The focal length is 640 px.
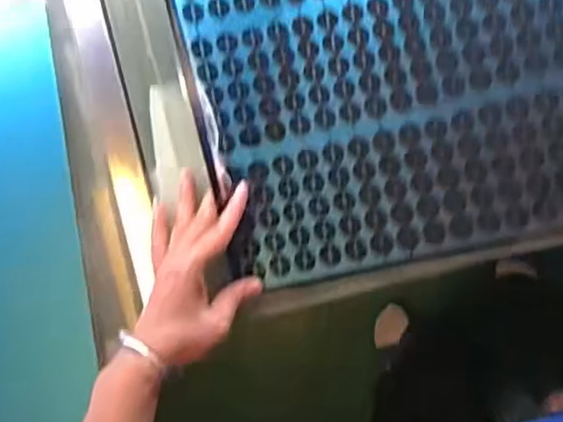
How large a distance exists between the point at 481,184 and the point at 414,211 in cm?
5.8

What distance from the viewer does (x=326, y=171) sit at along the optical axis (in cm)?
53.4

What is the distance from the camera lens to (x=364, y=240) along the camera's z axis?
1.750 ft

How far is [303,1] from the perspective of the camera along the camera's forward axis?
522 mm

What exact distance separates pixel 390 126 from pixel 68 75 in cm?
29.3

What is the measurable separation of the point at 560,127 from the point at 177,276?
308 mm

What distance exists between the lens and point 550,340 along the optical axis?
1.280m

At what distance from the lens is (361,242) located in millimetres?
534

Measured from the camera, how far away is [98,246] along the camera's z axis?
23.90 inches

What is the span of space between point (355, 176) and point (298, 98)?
0.081 metres

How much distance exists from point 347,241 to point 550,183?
6.55 inches

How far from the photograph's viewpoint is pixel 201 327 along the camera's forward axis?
0.509m

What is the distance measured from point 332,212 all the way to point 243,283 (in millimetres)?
93

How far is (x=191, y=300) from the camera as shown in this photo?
51.0 centimetres

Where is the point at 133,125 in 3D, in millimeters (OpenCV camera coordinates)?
(-130, -78, 574)

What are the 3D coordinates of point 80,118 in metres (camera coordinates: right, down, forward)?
(-0.180, -0.086, 0.588)

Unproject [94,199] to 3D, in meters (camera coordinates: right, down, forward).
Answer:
(-0.167, -0.014, 0.599)

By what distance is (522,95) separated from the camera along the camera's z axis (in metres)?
0.474
